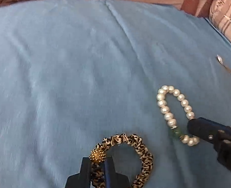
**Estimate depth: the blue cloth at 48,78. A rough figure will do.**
~16 cm

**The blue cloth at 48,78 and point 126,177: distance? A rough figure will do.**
~13 cm

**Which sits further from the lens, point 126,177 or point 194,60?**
point 194,60

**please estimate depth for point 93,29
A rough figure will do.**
~24 cm

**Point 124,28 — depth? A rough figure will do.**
~26 cm

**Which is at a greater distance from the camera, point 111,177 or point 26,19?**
point 26,19

